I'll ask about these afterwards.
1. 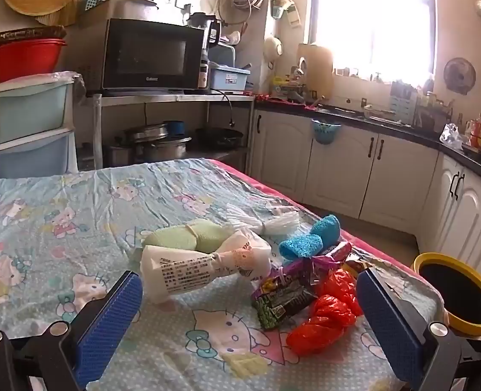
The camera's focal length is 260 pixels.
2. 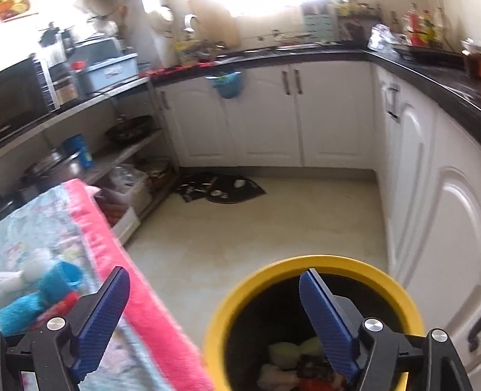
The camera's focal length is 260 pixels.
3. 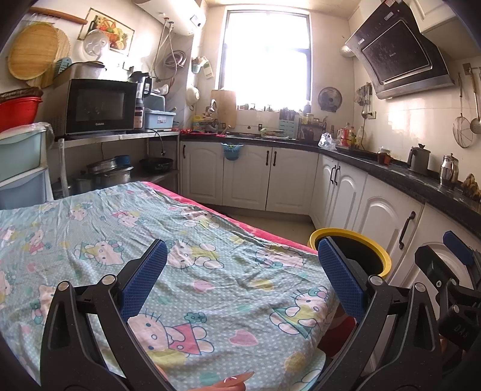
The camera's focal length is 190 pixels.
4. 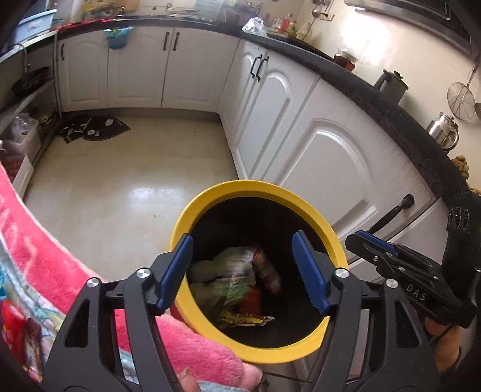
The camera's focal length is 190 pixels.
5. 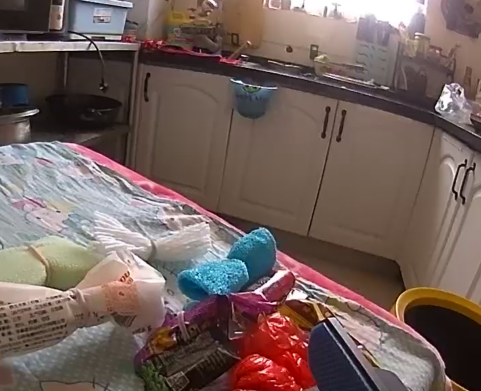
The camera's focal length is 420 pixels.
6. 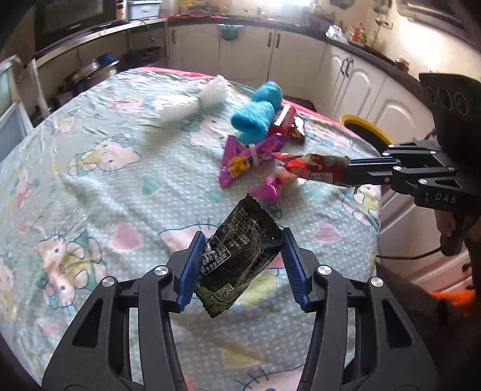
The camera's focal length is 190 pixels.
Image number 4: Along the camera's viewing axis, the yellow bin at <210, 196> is 25.7 cm out.
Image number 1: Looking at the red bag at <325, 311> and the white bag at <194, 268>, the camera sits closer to the red bag.
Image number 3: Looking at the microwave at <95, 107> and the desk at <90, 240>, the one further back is the microwave.
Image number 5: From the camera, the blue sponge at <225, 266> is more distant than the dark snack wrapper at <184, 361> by 9.8 cm.
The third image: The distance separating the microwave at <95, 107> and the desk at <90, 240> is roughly 67.5 cm.
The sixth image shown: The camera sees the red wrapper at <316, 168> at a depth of 13.1 cm.
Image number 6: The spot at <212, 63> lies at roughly 125.2 cm from the camera.
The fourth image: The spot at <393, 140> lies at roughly 22.7 cm from the camera.
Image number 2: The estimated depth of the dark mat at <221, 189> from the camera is 157.7 cm.
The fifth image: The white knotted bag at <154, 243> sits 44.8 cm from the camera.
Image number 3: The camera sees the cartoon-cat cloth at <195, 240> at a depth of 38.5 cm.
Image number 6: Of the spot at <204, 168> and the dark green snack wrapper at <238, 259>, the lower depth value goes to the dark green snack wrapper at <238, 259>.
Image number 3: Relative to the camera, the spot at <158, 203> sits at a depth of 54.5 cm.
